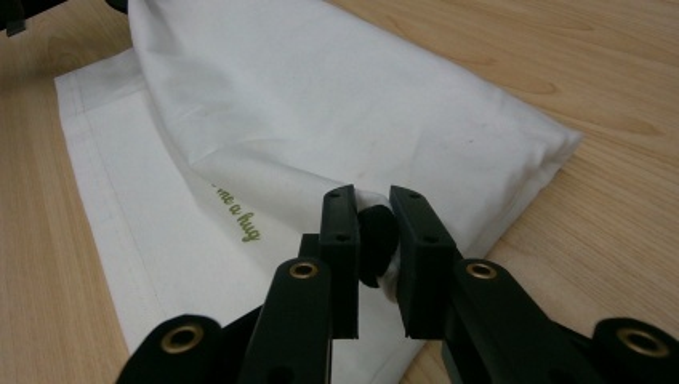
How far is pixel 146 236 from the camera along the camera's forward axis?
18.6cm

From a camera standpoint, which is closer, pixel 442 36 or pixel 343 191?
pixel 343 191

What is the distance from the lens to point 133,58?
1.018 feet

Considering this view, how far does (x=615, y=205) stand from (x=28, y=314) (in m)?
0.278

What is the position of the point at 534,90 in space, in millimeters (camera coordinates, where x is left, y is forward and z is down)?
(-110, 196, -57)

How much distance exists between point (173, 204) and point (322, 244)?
5.94 inches

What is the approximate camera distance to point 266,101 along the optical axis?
0.215 meters

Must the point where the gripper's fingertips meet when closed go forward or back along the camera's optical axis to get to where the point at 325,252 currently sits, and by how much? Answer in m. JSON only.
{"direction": "back", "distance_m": 0.038}

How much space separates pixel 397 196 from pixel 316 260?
1.42 inches

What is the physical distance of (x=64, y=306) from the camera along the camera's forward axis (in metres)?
0.169

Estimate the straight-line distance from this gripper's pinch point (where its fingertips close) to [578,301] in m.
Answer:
0.089

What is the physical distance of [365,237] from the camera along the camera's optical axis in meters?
0.094

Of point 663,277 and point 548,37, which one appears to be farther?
point 548,37

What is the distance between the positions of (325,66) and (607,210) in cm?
16.1

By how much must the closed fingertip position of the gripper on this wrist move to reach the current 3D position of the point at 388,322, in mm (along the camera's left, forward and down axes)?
(-9, 13, 41)

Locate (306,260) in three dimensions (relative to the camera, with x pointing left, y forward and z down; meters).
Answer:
(0.007, 0.074, 0.014)

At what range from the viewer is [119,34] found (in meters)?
0.351

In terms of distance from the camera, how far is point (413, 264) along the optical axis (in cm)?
7.5

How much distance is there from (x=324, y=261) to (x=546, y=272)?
4.21 inches

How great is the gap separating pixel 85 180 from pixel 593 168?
11.37 inches

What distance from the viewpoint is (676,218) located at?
0.140m

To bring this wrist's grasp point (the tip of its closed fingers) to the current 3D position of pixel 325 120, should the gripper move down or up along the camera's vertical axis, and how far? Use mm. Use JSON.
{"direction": "up", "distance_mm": 45}

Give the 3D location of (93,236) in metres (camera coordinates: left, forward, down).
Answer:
(0.138, 0.194, 0.025)

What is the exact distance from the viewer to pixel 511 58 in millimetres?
216

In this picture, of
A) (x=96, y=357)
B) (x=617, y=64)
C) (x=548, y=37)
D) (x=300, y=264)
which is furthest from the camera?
(x=548, y=37)

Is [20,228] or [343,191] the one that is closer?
[343,191]

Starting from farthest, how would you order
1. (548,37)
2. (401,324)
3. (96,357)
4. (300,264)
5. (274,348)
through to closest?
1. (548,37)
2. (96,357)
3. (401,324)
4. (300,264)
5. (274,348)
